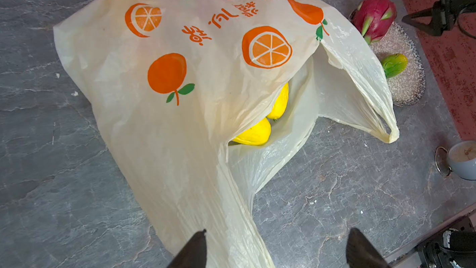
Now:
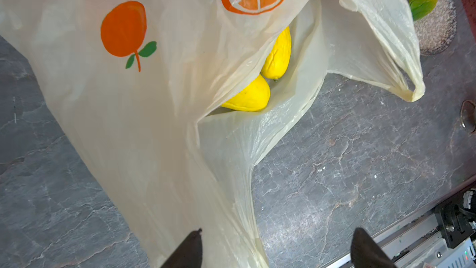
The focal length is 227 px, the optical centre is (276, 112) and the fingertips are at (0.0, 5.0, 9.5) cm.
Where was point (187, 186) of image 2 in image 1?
[215, 193]
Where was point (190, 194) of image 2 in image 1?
[216, 199]
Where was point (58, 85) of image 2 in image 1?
[110, 112]
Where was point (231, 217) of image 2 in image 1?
[247, 219]
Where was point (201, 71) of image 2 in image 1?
[228, 106]
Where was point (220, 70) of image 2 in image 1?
[244, 106]
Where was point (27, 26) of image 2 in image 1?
[91, 66]
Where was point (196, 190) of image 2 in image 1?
[222, 196]
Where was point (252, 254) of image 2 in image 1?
[262, 252]
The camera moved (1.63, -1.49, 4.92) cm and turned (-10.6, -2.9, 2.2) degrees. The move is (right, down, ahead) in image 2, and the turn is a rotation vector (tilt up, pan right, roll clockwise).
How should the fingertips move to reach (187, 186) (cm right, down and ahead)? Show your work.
In image 1: (215, 193)
Lens distortion: small
Without the rotation = (215, 193) rotated by (10.6, 2.9, -2.2) degrees = (232, 149)
Disparity in x = 232 - 187 = 45 px
Pixels from centre = 232 - 276 = -44 px
Depth = (focal length * move right - pixels from centre * move ahead) / disparity = (227 * 1.63 - (-44) * 4.92) / 45 = (370.01 - (-216.48)) / 45 = 586.49 / 45 = 13.0 cm
Right of the camera ~ -5.1 cm
Down from the camera ~ 4.0 cm
Offset = (right, down, depth) - fingertips = (-5.1, 4.0, 13.0) - (0.0, 5.0, 9.5) = (-5.1, -1.0, 3.5) cm
Between the fingers? no
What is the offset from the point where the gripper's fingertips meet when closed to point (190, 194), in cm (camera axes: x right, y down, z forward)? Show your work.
In image 1: (216, 199)
Lens distortion: small
Without the rotation = (216, 199) rotated by (10.6, 2.9, -2.2) degrees = (233, 155)
Disparity in x = 233 - 190 = 43 px
Pixels from centre = 233 - 276 = -43 px
Depth = (focal length * move right - pixels from centre * move ahead) / disparity = (227 * 1.63 - (-43) * 4.92) / 43 = (370.01 - (-211.56)) / 43 = 581.57 / 43 = 13.5 cm
Right of the camera ~ -5.1 cm
Down from the camera ~ 4.5 cm
Offset = (right, down, depth) - fingertips = (-5.1, 4.5, 13.5) - (0.0, 5.0, 9.5) = (-5.1, -0.5, 4.0) cm
Between the fingers? no
